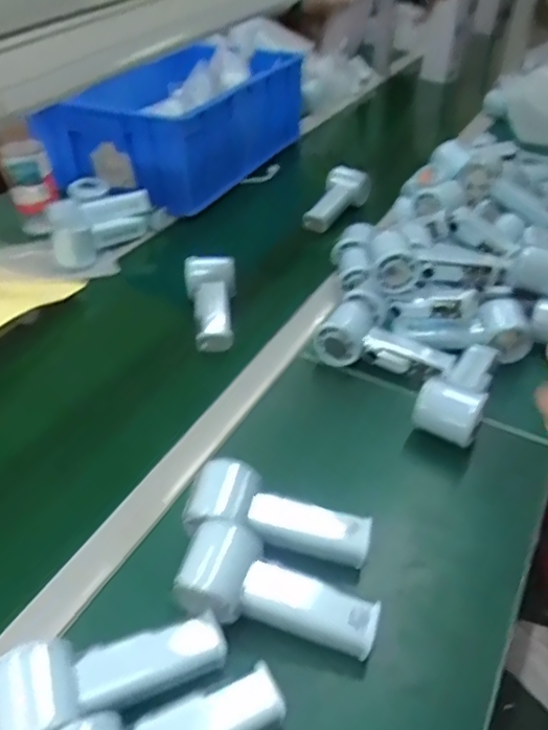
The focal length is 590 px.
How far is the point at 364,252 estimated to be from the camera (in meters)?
0.770

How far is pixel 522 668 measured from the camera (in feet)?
3.666

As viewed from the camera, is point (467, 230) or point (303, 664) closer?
point (303, 664)

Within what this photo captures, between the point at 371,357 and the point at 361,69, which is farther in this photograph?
the point at 361,69

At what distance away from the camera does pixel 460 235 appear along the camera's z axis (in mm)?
811

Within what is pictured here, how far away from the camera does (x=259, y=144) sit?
3.994 ft

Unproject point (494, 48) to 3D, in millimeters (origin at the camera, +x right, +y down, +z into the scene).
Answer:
(639, -918, 1713)

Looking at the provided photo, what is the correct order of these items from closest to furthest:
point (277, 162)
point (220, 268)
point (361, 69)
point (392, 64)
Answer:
point (220, 268)
point (277, 162)
point (361, 69)
point (392, 64)

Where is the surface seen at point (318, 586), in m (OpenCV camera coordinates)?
(0.034, 0.169, 0.447)

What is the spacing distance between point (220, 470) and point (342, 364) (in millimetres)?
240

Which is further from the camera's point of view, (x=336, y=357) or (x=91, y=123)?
(x=91, y=123)

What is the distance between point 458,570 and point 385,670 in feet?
0.357

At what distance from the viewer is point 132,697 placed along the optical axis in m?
0.382

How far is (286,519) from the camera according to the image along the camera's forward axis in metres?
0.496

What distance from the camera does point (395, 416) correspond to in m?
0.668

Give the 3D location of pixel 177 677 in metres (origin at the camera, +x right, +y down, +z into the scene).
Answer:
(-0.065, 0.211, 0.395)

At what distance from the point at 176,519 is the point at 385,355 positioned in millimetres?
307

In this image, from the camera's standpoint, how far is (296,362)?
70.8cm

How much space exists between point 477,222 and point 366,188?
295mm

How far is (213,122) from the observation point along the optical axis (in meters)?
1.048

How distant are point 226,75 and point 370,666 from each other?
108.1 centimetres

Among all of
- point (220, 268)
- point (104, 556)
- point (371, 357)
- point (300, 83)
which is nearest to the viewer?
point (104, 556)

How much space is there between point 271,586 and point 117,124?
2.637ft
